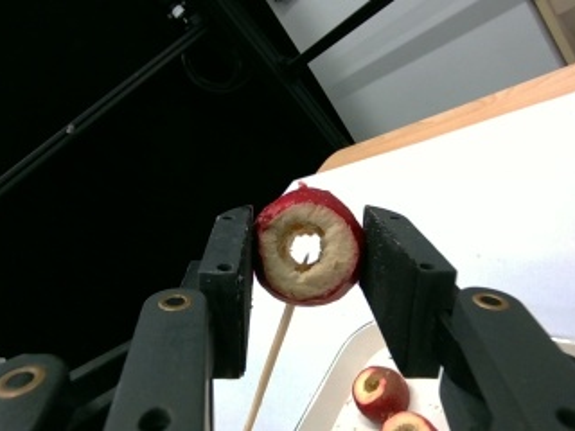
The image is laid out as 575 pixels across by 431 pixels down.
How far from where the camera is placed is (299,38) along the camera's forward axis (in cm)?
158.3

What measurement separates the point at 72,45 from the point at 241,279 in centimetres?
131.1

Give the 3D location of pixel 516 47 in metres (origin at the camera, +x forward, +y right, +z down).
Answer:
(1.242, 0.719, -0.528)

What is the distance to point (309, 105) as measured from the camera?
1396mm

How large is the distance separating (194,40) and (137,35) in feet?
0.604

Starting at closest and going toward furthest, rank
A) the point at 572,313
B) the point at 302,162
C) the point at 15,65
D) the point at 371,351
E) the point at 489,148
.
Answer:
the point at 572,313 < the point at 371,351 < the point at 489,148 < the point at 15,65 < the point at 302,162

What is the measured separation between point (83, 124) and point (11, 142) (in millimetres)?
188

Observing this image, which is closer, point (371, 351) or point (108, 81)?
point (371, 351)

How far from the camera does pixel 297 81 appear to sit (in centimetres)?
136.9

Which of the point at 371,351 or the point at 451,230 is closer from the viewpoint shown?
the point at 371,351

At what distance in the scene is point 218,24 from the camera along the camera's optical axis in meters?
1.268

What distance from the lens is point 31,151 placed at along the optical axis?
1.047 meters

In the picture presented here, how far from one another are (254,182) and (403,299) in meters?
1.352

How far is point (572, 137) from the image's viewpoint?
0.283 meters

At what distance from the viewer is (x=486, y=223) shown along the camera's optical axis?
276 mm

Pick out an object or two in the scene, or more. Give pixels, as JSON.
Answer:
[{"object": "cored red fruit", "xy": [308, 254]}]

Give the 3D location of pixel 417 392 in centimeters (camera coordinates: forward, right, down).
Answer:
(21.0, 6.9, 9.5)

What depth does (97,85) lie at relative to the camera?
1.144 meters
